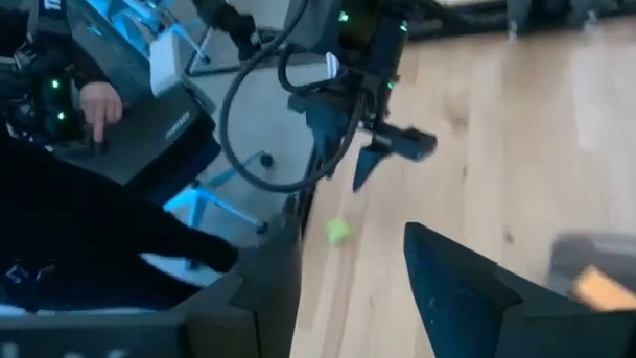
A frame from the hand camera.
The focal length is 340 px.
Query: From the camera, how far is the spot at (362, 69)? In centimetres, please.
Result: 30.8 cm
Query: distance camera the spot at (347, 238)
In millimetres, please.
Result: 521 mm
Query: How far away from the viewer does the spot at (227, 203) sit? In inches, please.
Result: 66.3 in
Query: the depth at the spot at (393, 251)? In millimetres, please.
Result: 483 mm
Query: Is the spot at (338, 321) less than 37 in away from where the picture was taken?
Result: Yes
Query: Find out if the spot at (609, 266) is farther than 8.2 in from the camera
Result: Yes
